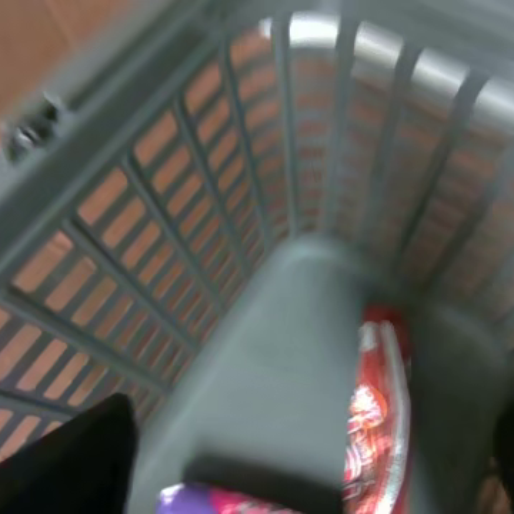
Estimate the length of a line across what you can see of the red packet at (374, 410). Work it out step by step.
Physical size: about 4.6 cm
Edges: (350, 409), (410, 412)
Size in the image = sqrt((410 - 350)^2 + (412 - 409)^2) = 60 px
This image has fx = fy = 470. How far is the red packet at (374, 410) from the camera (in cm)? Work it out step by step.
Depth = focal length * physical size / size in the image = 470 * 4.6 / 60 = 36.0 cm
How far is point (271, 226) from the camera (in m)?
0.371
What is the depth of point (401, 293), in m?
0.400
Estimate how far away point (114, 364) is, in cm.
26.5
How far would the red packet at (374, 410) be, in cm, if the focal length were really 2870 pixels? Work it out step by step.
Depth = focal length * physical size / size in the image = 2870 * 4.6 / 60 = 220.0 cm
